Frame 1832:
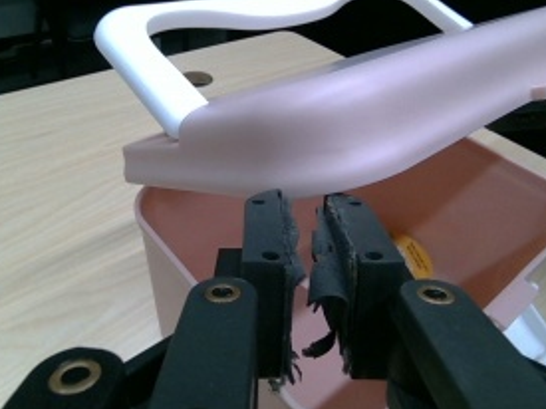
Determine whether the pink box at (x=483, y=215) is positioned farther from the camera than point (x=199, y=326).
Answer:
Yes.
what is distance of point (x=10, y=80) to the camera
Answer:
172.6 cm.
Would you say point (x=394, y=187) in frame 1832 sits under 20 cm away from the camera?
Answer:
No.
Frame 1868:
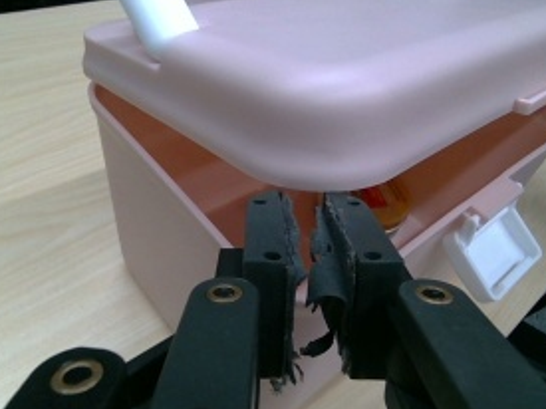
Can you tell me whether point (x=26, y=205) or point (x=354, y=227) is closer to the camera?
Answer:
Point (x=354, y=227).
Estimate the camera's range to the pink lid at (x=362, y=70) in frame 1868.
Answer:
9.6 cm.
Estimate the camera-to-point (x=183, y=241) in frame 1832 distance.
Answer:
26.7 cm.
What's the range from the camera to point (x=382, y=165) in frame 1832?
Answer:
11.6 cm.
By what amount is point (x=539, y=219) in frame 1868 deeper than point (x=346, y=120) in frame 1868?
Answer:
28.0 cm.
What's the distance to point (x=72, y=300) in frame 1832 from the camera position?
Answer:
31.5 cm.
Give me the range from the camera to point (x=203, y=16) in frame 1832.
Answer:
23.5 cm.
